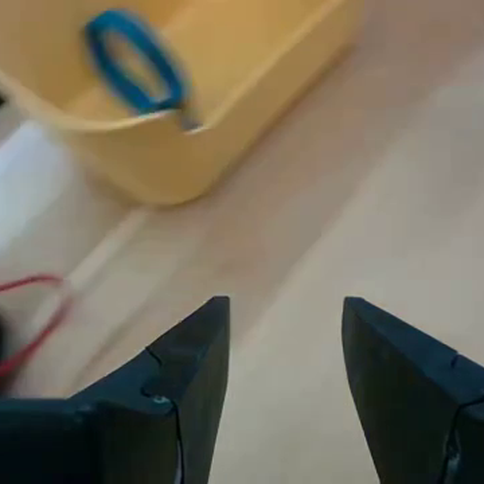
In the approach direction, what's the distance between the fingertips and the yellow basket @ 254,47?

20.6 cm.

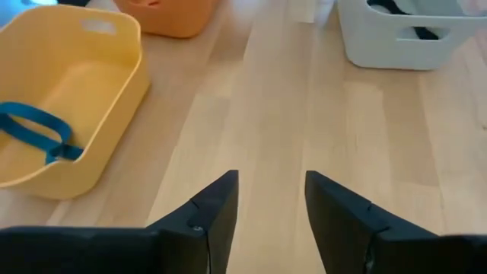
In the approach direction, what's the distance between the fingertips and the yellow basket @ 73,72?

23.8 cm.

